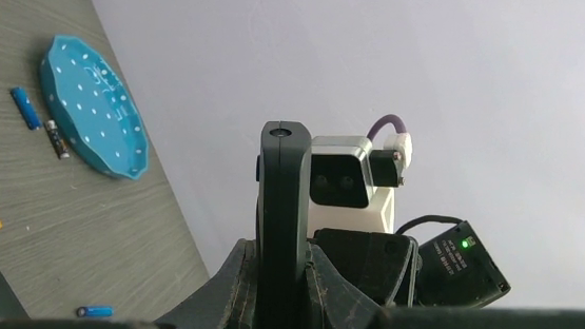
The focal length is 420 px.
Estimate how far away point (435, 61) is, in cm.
72.5
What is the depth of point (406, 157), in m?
0.263
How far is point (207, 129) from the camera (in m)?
0.747
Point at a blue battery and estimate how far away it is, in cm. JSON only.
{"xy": [20, 97], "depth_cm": 40.6}
